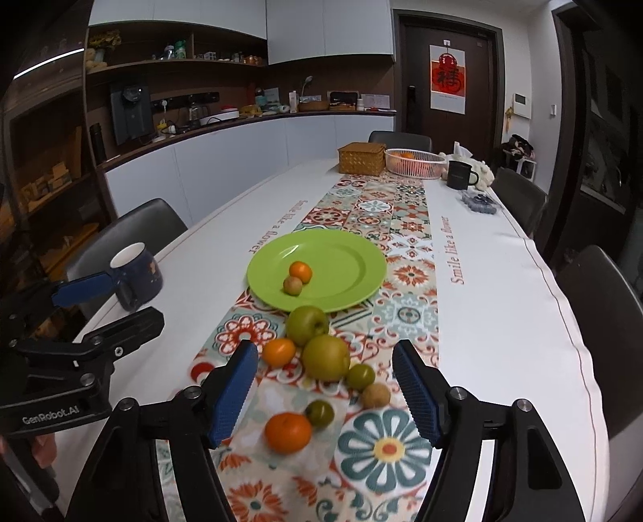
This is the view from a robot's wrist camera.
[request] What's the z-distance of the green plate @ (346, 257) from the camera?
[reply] 43.3 cm
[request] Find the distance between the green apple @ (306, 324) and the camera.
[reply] 26.9 cm
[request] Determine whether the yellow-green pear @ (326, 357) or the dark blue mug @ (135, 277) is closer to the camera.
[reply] the yellow-green pear
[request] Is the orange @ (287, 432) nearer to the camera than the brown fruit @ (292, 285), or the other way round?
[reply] the orange
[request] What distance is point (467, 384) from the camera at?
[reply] 23.4 cm
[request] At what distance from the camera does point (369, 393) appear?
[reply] 21.9 cm
